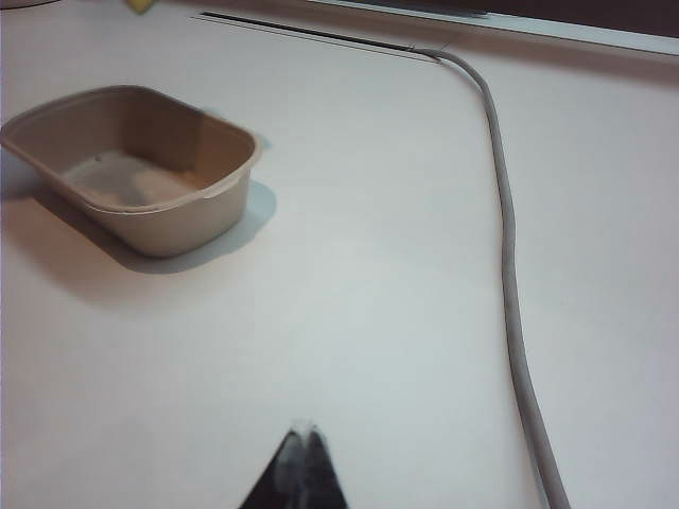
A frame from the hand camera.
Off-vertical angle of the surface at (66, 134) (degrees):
14
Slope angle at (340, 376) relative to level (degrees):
0
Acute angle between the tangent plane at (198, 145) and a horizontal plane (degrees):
69
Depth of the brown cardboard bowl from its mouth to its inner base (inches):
1.8
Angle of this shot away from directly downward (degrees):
49
